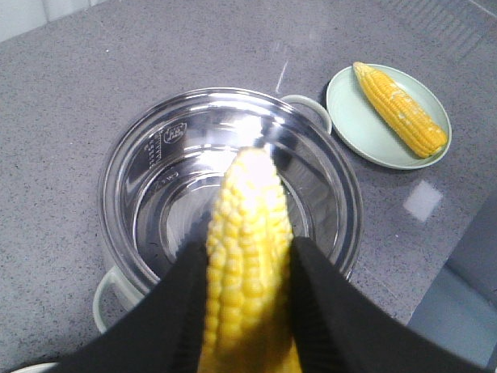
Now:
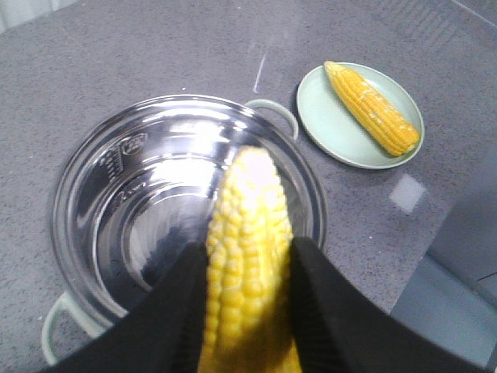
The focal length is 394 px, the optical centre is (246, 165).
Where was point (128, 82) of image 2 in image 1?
[162, 76]
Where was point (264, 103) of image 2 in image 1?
[299, 99]
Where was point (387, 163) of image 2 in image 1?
[414, 163]
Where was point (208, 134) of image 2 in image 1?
[244, 128]
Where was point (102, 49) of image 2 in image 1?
[138, 44]
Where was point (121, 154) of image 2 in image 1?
[162, 142]
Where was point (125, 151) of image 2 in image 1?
[166, 140]
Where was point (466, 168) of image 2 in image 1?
[492, 172]
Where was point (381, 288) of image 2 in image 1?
[406, 285]
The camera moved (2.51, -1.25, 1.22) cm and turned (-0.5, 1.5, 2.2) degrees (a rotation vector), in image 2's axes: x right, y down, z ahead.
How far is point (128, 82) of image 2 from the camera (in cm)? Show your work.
Same point in image 1: (162, 76)
Lens distortion: small
Corrected for the turn = (162, 76) rotated by (0.5, -1.5, -2.2) degrees = (148, 75)
Parallax in x = 148 - 128 = 20 px
Pixels from centre = 148 - 246 = -98 px
Depth = (focal length * move right - pixels from centre * move ahead) / parallax = (394 * 2.51 - (-98) * 1.22) / 20 = (988.94 - (-119.56)) / 20 = 1108.5 / 20 = 55.4 cm
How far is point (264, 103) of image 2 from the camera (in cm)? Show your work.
Same point in image 1: (299, 99)
Lens distortion: small
Corrected for the turn = (299, 99) rotated by (0.5, -1.5, -2.2) degrees = (286, 94)
Parallax in x = 286 - 264 = 22 px
Pixels from centre = 286 - 246 = 40 px
Depth = (focal length * move right - pixels from centre * move ahead) / parallax = (394 * 2.51 - 40 * 1.22) / 22 = (988.94 - 48.8) / 22 = 940.14 / 22 = 42.7 cm
